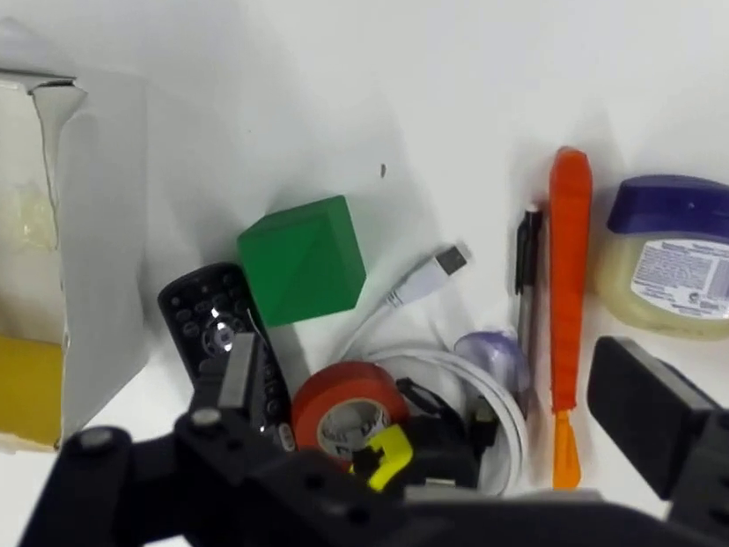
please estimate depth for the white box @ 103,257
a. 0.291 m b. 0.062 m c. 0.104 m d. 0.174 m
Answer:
a
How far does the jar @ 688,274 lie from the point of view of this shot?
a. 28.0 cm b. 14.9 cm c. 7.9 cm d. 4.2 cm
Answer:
a
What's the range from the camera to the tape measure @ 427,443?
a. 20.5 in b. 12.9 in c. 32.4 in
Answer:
b
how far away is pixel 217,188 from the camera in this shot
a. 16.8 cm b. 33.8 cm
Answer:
b
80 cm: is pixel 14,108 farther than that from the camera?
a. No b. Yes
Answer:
a
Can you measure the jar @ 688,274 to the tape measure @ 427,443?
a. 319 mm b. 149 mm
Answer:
b
